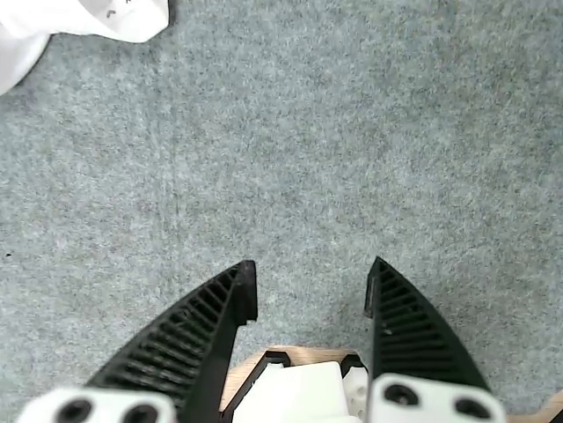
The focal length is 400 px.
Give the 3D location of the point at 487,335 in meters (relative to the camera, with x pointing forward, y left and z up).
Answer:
(0.256, -0.138, -0.081)

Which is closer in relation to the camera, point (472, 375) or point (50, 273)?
point (472, 375)

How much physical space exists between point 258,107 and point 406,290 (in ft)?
0.477

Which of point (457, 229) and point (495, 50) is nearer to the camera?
point (495, 50)

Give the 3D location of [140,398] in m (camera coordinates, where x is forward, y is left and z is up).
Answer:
(0.072, 0.024, -0.034)

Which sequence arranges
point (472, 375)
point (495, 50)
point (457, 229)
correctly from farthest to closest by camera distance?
point (457, 229), point (495, 50), point (472, 375)

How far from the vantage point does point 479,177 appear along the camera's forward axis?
0.757 feet

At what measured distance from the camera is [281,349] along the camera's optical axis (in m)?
0.262

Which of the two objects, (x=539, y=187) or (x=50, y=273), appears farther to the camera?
(x=50, y=273)

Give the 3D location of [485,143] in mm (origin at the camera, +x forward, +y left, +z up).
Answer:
(226, -120, 36)

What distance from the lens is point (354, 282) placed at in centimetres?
25.0

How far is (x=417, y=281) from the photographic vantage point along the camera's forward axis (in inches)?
9.78

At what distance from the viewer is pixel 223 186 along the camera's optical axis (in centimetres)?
23.8

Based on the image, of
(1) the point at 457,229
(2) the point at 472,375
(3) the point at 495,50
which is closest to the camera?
(2) the point at 472,375

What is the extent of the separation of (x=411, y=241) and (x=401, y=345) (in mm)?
163

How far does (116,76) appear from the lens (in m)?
0.224

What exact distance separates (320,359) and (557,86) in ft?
0.693

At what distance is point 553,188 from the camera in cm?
23.0

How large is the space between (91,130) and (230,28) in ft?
0.324

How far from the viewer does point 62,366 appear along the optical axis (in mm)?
276

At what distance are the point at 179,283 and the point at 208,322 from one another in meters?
0.161

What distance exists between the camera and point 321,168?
9.18 inches

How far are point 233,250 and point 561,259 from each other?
199 millimetres
